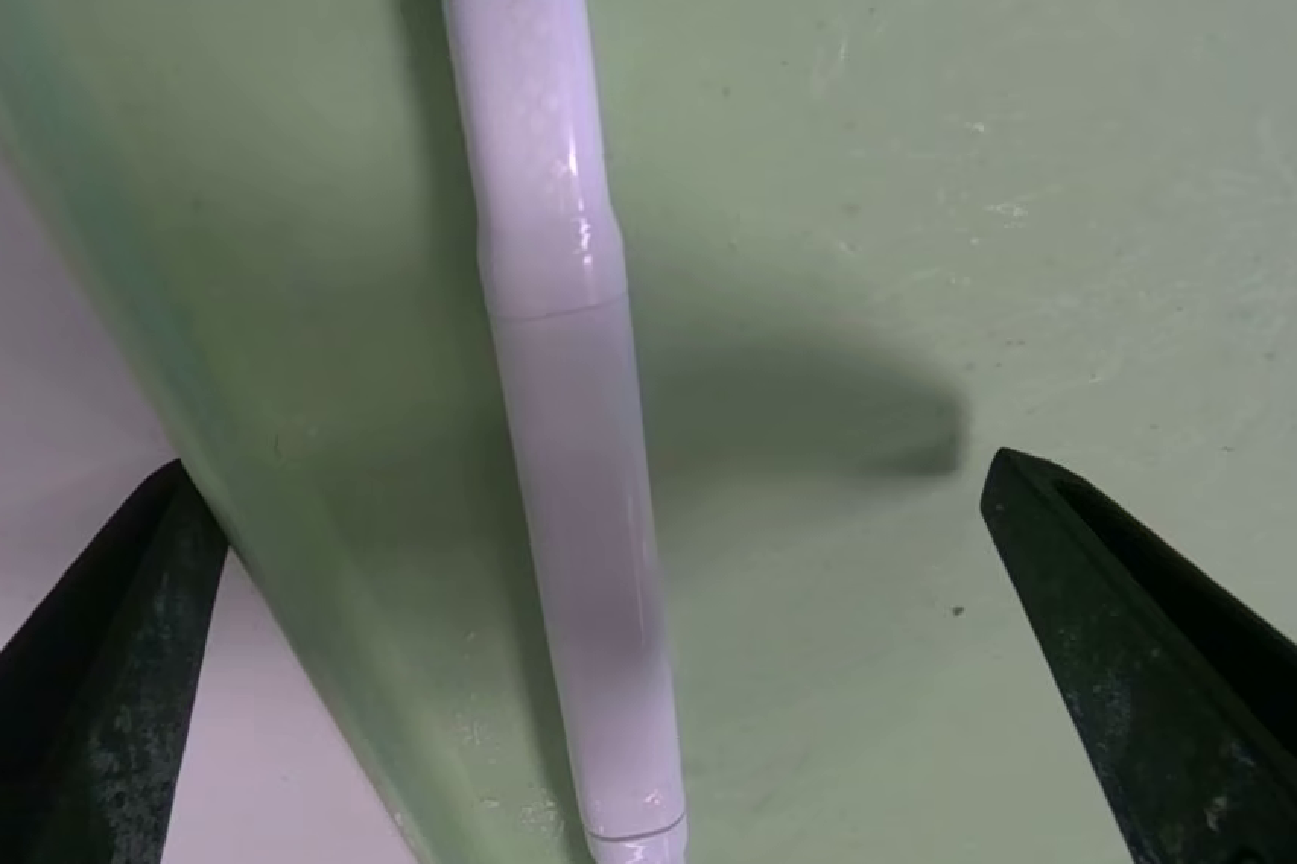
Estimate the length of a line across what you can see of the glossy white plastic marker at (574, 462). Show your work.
Actual size ≈ 1.5 cm
Opposite edges: (518, 470), (644, 453)
Size in the image = √((644 - 518)² + (470 - 453)²) = 127 px
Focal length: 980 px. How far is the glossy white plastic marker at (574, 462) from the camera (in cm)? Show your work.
Distance = focal length × actual size / size in the image = 980 × 1.5 / 127 = 11.6 cm
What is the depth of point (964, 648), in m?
0.148
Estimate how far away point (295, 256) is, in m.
0.111
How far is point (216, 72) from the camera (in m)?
0.100
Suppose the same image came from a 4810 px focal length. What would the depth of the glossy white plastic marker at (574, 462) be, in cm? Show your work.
Distance = focal length × actual size / size in the image = 4810 × 1.5 / 127 = 56.8 cm
